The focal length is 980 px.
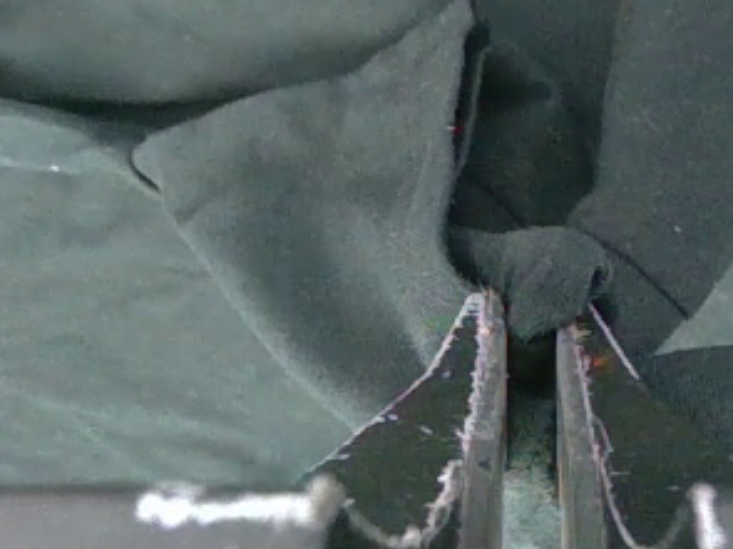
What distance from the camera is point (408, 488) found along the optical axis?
0.082 meters

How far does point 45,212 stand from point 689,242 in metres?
0.262

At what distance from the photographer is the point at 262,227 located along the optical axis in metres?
0.252

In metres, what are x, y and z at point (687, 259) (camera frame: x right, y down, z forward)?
(0.062, -0.003, 0.182)

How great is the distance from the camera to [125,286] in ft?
1.272

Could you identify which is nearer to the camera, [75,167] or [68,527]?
[68,527]

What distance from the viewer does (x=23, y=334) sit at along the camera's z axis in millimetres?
426

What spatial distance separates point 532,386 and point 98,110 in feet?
0.733

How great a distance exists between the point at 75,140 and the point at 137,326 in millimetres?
100

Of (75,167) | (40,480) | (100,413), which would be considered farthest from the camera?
(40,480)

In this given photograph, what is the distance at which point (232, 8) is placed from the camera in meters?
0.288

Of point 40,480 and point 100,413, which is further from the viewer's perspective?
point 40,480

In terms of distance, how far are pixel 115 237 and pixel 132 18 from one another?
0.093 metres

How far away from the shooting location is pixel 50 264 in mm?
393

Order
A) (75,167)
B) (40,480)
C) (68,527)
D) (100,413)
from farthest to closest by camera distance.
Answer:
(40,480)
(100,413)
(75,167)
(68,527)

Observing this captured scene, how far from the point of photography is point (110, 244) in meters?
0.375

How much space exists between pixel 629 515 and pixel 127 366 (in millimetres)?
362

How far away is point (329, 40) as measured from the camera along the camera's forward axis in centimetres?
27.5

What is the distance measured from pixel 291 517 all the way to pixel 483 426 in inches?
2.47

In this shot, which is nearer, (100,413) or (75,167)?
(75,167)

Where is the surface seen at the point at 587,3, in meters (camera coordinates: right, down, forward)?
(0.057, -0.071, 0.244)

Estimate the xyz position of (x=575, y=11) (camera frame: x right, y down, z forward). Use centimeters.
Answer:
(5.4, -6.9, 24.6)

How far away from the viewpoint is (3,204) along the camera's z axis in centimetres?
38.2
